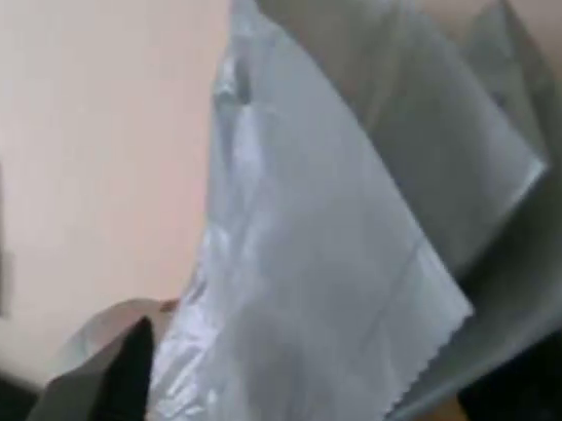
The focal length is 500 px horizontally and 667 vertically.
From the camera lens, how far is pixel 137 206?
18.10 inches

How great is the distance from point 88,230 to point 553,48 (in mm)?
409

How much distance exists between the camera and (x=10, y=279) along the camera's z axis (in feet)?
1.70

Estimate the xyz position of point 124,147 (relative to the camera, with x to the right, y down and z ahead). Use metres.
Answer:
(-0.137, -0.041, 0.433)

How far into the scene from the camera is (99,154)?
1.442 feet

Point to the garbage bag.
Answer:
(340, 254)

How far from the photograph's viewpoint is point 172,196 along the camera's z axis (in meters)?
0.45

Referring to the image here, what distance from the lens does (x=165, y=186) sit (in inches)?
17.60

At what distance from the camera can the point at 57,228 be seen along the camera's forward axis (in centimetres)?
48.1

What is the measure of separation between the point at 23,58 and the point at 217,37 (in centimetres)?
16.6

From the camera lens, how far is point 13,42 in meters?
0.40

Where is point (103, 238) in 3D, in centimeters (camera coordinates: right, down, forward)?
(-17.5, 2.1, 48.2)

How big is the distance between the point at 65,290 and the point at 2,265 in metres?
0.07

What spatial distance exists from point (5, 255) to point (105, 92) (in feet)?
0.66

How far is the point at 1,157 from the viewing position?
0.45m
